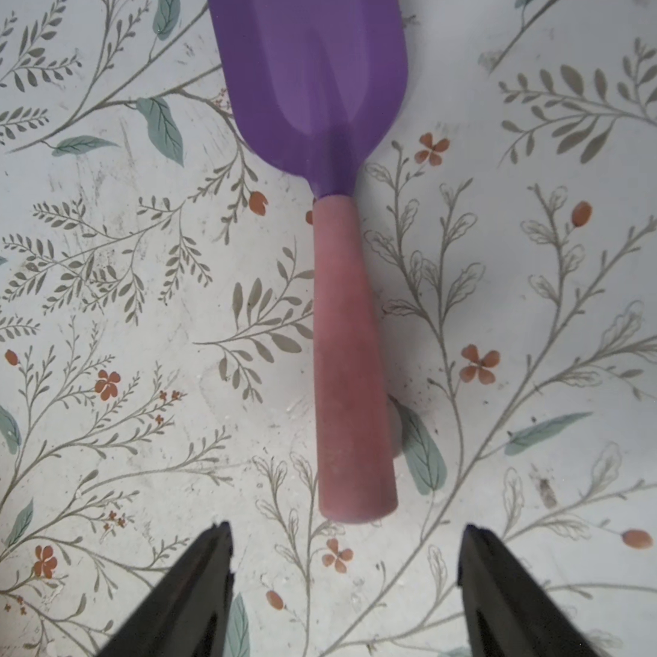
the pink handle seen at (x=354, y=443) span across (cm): 2.2
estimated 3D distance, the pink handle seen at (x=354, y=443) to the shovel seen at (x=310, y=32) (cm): 14.1
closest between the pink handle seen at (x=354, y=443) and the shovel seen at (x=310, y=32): pink handle
